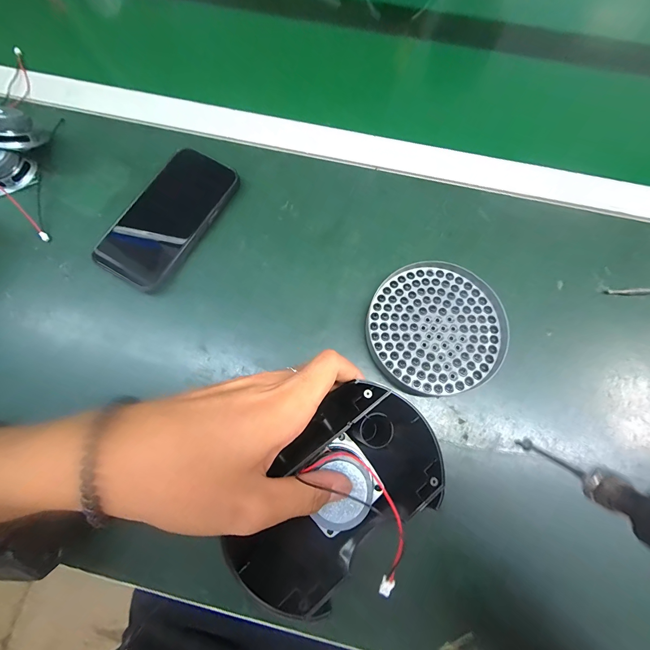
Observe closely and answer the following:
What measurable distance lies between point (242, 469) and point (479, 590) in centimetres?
19.5

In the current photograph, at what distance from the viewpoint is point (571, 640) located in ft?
0.56

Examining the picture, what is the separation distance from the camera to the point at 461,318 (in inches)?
10.48

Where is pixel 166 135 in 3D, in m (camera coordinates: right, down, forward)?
(-0.164, -0.197, 0.320)

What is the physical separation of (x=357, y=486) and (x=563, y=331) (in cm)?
22.8

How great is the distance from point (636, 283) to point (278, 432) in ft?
1.17

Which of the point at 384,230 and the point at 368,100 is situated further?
the point at 368,100

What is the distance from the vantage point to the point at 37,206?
0.30 meters

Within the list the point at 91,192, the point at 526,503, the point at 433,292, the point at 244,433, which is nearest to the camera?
the point at 244,433

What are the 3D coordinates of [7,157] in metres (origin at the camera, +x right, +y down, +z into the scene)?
(-0.303, -0.160, 0.294)

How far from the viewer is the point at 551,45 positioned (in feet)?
2.83

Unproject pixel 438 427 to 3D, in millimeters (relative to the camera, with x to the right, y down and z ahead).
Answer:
(93, 84, 253)

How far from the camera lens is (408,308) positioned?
10.57 inches

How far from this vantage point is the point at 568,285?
290 mm

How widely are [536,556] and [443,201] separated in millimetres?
298

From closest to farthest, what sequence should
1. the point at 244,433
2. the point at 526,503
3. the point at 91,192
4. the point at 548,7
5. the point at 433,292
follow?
the point at 244,433 → the point at 526,503 → the point at 433,292 → the point at 91,192 → the point at 548,7

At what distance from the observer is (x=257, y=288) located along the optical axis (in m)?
0.29

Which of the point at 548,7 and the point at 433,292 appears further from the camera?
the point at 548,7

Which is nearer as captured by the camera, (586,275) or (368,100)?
(586,275)

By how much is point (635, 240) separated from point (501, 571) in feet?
1.08

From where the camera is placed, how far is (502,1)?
810 millimetres

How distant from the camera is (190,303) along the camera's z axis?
0.923 ft

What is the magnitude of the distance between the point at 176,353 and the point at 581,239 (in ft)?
1.30
